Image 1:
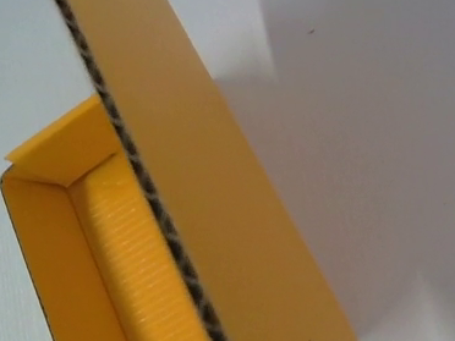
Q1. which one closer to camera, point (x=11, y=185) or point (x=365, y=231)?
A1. point (x=365, y=231)

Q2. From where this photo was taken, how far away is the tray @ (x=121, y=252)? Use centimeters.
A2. 25 centimeters

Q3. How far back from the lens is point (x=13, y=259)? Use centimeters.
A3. 27 centimeters

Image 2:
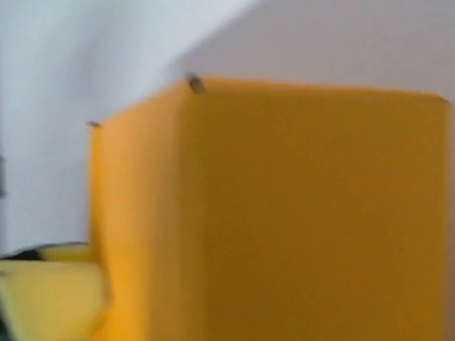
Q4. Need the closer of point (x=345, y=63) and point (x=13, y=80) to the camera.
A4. point (x=345, y=63)

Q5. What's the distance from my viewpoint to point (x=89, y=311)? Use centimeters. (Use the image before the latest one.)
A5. 23 centimeters

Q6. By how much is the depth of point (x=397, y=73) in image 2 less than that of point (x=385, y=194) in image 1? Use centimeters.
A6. 9 centimeters

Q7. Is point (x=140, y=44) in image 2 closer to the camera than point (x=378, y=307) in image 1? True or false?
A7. false

